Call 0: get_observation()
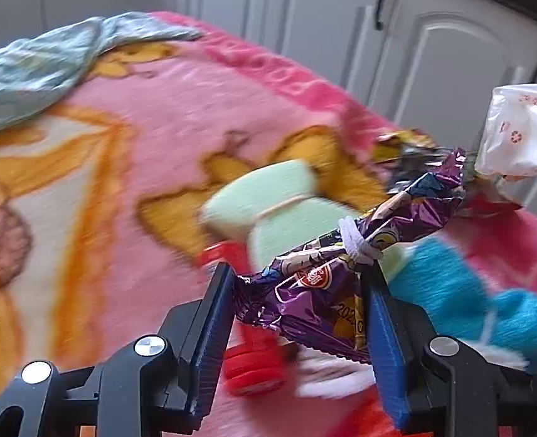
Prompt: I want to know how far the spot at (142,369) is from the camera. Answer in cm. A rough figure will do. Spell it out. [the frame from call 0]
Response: Seven centimetres.

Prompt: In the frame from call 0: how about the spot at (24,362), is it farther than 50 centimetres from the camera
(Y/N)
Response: N.

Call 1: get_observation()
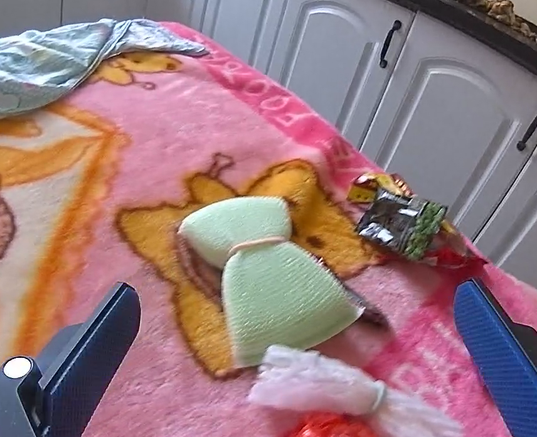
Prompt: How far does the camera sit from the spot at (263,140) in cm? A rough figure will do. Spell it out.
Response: Forty-three centimetres.

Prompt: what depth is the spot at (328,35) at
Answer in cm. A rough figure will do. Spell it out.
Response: Ninety-six centimetres.

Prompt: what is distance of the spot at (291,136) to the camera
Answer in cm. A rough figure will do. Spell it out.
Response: Forty-four centimetres.

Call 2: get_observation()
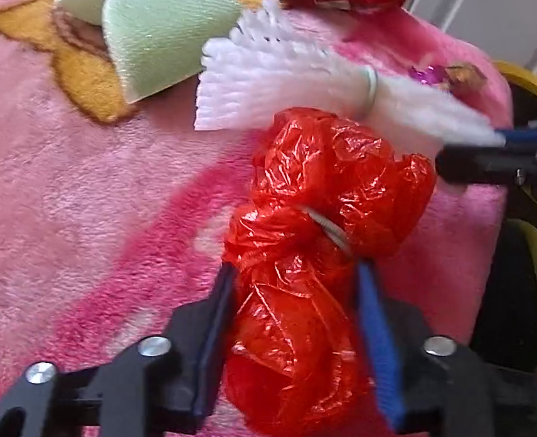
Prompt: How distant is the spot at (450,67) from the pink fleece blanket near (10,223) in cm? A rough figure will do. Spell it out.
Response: Twenty-eight centimetres.

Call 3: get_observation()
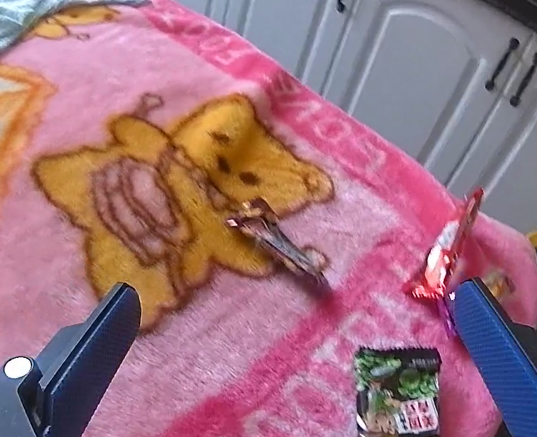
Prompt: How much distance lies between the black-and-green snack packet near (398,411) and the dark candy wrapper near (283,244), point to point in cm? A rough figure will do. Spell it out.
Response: Thirteen centimetres.

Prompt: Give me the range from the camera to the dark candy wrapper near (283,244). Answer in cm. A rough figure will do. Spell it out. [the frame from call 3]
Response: Twenty-five centimetres.

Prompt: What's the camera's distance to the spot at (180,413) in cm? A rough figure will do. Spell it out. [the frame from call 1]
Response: Twenty centimetres.

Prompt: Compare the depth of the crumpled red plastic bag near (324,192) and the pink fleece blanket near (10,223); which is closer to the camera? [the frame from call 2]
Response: The crumpled red plastic bag.

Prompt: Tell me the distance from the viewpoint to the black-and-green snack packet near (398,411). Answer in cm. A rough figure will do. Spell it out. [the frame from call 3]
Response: Eighteen centimetres.

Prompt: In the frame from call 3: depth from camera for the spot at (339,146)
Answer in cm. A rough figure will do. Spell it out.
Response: Thirty-five centimetres.

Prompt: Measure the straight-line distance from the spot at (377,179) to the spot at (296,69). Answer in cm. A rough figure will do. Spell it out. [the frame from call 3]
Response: Seventy-six centimetres.

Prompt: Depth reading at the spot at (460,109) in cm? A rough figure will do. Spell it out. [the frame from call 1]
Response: Seventy-eight centimetres.

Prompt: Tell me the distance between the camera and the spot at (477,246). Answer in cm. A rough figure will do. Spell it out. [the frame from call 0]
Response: Thirty centimetres.

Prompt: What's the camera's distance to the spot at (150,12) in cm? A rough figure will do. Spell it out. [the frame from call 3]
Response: Forty-seven centimetres.

